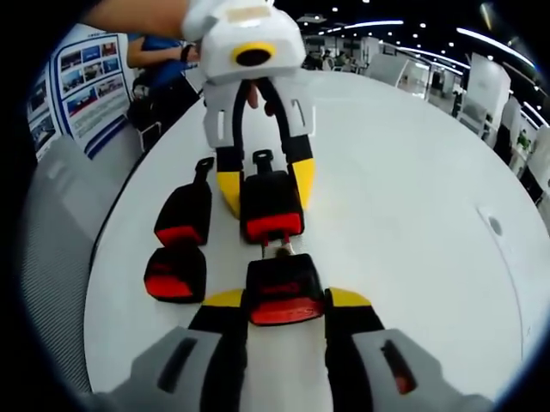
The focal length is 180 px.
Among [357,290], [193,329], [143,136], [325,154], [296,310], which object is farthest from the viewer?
[143,136]

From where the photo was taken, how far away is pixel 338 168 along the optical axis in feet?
0.733

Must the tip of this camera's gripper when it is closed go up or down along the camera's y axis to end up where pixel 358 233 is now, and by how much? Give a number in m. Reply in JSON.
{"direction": "up", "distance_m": 0.040}

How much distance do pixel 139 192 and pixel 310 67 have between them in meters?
5.479

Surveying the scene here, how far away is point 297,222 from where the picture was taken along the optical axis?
145 mm

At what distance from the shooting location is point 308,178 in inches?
6.34

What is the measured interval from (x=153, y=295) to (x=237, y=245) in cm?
9.0

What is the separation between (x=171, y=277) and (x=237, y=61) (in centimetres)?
15.4

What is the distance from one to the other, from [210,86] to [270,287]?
16.4cm

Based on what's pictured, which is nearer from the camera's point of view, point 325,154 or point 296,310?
point 296,310

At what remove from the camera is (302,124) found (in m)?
0.147

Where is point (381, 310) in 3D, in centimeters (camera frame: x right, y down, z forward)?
(7.6, 7.7, 10.9)

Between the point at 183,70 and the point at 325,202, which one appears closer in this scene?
the point at 325,202

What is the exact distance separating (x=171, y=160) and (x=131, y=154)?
1789 millimetres

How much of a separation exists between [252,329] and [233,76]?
184 millimetres

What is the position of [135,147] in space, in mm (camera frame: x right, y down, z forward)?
(-1538, -662, 1350)

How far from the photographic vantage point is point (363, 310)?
2.94 inches

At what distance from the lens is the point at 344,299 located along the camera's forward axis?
90 mm

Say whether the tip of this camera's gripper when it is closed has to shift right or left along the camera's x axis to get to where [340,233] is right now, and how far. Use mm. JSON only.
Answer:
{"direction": "right", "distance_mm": 50}

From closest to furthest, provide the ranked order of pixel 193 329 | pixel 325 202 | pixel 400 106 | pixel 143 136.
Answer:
pixel 193 329
pixel 325 202
pixel 400 106
pixel 143 136

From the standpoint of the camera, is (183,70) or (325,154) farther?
(183,70)

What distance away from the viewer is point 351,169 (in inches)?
8.71

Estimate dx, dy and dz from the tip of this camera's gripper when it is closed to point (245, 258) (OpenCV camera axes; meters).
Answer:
(-0.036, -0.020, 0.025)

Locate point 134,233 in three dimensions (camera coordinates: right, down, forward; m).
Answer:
(-0.191, 0.030, 0.176)

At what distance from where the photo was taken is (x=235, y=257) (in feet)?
0.497

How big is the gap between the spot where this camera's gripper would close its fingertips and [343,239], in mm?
69

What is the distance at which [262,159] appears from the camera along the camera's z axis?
0.238 metres
